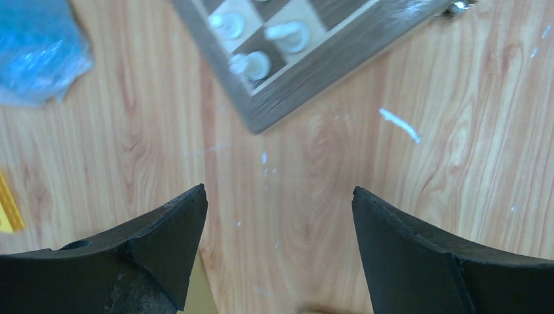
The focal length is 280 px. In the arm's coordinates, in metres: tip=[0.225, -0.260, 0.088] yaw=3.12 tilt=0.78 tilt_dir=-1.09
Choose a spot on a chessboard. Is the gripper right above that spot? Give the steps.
Chessboard: pixel (355, 26)
Spot straight below the gripper: (321, 162)
Error right in the image ~ 0.024 m
Error up in the image ~ 0.091 m
Image right, in the arm's axes = (cos(yaw), sin(yaw)) = (cos(3.12), sin(3.12)) = (-1.000, 0.022)
Image up, in the arm's axes = (-sin(yaw), cos(yaw)) = (-0.022, -1.000)
Move = error right * image right + error up * image up = 0.024 * (-1.000, 0.022) + 0.091 * (-0.022, -1.000) = (-0.026, -0.090) m
Target = tip + move = (0.225, -0.260) + (-0.026, -0.090) = (0.199, -0.350) m
Distance to move = sqrt((-0.026)**2 + (-0.090)**2) = 0.094 m
Lined up (within 0.02 m)? 0.094 >= 0.02, so no
